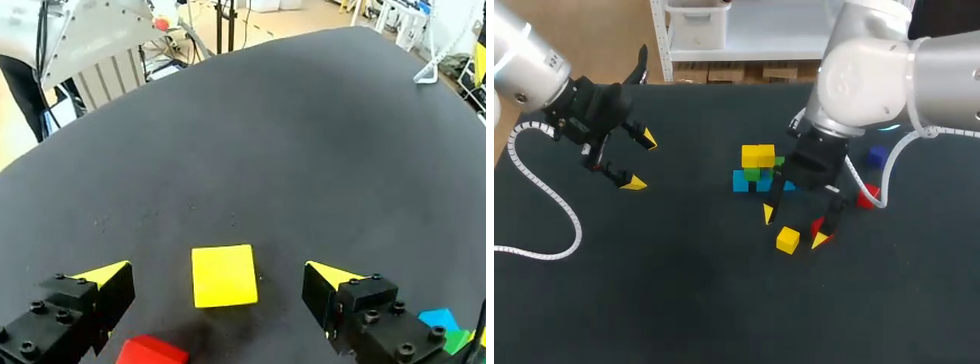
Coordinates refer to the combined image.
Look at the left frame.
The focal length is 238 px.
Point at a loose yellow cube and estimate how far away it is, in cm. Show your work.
Pixel: (224, 274)
Opposite edges: (192, 278), (255, 274)
Span in the image = √((255 - 192)² + (278 - 274)²) = 63 px
True span ≈ 2.9 cm
Distance from the camera = focal length · true span / span in the image = 238 · 2.9 / 63 = 11.0 cm
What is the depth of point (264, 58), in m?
0.257
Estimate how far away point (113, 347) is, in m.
0.105
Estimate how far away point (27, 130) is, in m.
1.259
